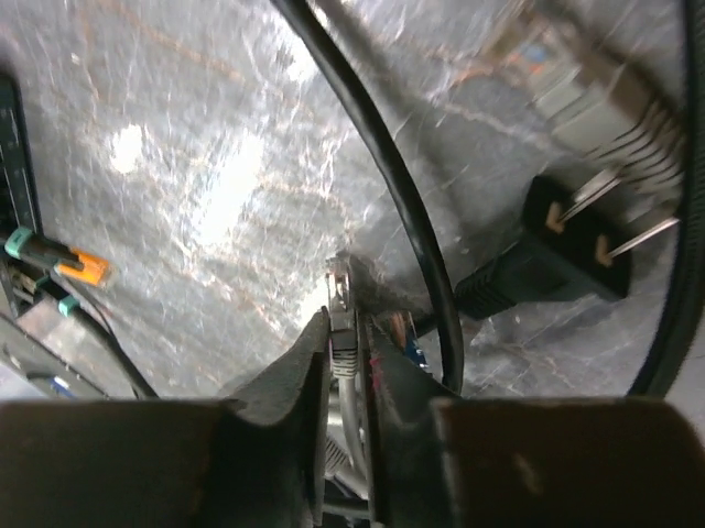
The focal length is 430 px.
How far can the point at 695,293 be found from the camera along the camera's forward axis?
0.304ft

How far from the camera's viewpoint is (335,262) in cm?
14.5

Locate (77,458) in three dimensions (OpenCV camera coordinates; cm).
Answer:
(-2.0, 1.4, 3.2)

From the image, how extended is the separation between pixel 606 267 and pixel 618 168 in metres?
0.02

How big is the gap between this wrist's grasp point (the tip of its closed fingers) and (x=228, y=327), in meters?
0.08

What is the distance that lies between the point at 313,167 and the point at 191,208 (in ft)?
0.20

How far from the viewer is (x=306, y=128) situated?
0.389ft

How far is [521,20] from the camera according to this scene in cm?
8.1

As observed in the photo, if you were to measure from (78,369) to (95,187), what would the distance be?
0.784 ft

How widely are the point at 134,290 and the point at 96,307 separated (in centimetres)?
5.6

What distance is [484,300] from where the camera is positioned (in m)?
0.12

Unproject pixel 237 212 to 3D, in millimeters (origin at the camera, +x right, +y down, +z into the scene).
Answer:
(-40, -18, 152)

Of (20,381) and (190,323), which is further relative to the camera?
(20,381)

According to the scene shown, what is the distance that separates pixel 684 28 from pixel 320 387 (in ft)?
0.32

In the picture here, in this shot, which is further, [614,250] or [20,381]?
[20,381]

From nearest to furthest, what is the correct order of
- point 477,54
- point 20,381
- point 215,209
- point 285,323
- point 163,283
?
1. point 477,54
2. point 215,209
3. point 285,323
4. point 163,283
5. point 20,381

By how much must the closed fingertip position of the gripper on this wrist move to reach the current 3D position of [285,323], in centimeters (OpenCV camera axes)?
(-2.5, 0.4, 3.1)

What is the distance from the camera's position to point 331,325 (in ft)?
0.46

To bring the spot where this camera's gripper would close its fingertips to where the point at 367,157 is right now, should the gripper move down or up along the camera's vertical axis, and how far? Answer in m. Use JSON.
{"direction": "up", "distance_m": 0.050}

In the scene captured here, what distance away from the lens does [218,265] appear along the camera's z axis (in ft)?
0.58

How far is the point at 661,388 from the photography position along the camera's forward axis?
106 mm

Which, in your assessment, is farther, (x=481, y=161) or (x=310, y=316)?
(x=310, y=316)

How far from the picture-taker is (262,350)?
20.2 cm

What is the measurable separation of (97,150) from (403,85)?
12.7 centimetres

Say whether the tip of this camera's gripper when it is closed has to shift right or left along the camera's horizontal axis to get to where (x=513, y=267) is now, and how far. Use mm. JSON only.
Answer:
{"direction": "right", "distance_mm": 40}

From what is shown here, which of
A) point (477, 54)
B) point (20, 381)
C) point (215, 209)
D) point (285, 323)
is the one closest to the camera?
point (477, 54)

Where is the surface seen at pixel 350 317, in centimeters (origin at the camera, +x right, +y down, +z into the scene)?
(0.0, 1.7, 14.1)
